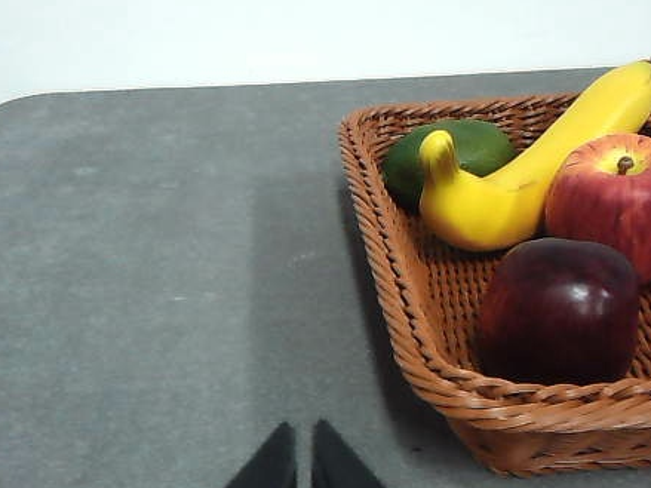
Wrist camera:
(1) How much is the distance from point x=329, y=152 to point x=8, y=479 (centimetres)? Roughly is fine. Answer in a sentence.
Solution: The distance from point x=329, y=152 to point x=8, y=479 is 36 cm.
(2) Let me know the depth of point x=165, y=325. I need it in centimetres. Roughly is fine. Answer in a sentence.
Solution: The depth of point x=165, y=325 is 35 cm.
(3) need distance point x=8, y=478 to point x=559, y=117
I need it in centimetres. Roughly is fine. Answer in a sentence.
Solution: Between point x=8, y=478 and point x=559, y=117, the distance is 35 cm.
(4) How far is it from point x=516, y=21 over to point x=447, y=160 (centimetres)? Roughly is fine. Answer in a sentence.
Solution: The segment joining point x=516, y=21 and point x=447, y=160 has a length of 45 cm.
(5) Depth of point x=8, y=478 from the viewer (centimetres)? Roughly is fine. Answer in a sentence.
Solution: Relative to the camera, point x=8, y=478 sits at a depth of 26 cm.
(6) Looking at this photo, what's the depth of point x=559, y=117 (centimetres)? Roughly is fine. Answer in a sentence.
Solution: The photo places point x=559, y=117 at a depth of 41 cm.
